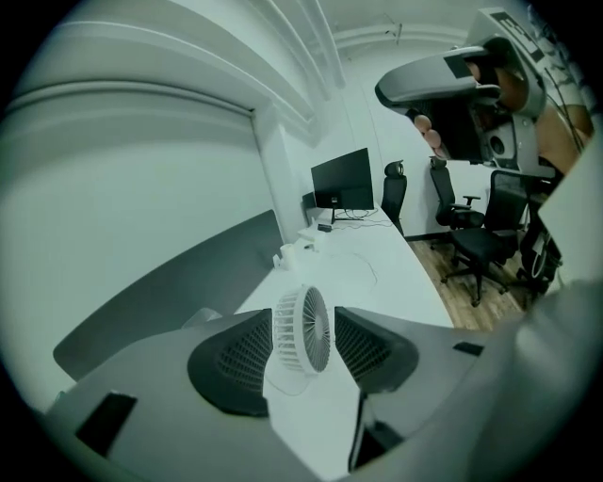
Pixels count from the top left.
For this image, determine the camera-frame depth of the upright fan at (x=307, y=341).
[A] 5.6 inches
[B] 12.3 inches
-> A
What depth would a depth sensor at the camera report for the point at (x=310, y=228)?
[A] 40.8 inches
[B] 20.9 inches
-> A
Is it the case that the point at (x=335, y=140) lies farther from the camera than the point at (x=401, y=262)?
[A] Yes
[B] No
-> A
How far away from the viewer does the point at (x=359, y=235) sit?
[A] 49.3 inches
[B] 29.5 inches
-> B
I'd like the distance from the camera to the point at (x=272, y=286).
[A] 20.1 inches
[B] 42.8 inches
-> A
